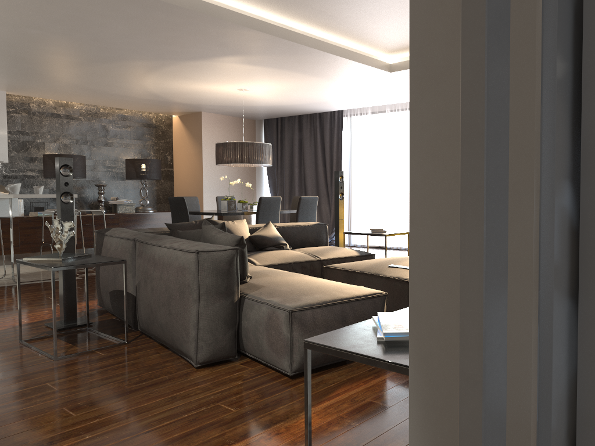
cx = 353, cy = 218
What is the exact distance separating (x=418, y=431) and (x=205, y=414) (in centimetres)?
159

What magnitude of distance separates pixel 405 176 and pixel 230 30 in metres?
4.87

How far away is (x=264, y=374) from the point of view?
9.22 feet

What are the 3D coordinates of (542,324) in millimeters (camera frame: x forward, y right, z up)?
(709, 262, -148)

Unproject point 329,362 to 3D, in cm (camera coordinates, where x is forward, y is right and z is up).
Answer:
(287, -14, -81)

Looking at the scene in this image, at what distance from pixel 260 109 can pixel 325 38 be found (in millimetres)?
3757

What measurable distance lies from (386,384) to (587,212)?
2.12 metres

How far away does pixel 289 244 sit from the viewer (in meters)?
5.43

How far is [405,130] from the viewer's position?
897cm

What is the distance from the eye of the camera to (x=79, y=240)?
26.1ft

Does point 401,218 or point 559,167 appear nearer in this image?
point 559,167

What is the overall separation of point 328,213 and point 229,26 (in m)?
5.50

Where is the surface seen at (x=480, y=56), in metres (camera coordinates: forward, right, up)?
(0.53, 0.13, 0.17)

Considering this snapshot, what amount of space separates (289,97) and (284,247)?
3.68 m

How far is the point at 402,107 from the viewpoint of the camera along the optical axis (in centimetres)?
896

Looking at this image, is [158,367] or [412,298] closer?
[412,298]

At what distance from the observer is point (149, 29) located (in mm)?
4685

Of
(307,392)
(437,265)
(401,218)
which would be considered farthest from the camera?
(401,218)

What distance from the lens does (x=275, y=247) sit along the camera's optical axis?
493cm

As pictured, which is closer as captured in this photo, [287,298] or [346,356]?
[346,356]

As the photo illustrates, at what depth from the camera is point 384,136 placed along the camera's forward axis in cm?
912

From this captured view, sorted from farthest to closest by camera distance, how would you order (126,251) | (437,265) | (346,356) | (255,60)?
(255,60)
(126,251)
(346,356)
(437,265)

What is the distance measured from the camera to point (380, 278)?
3.81 meters
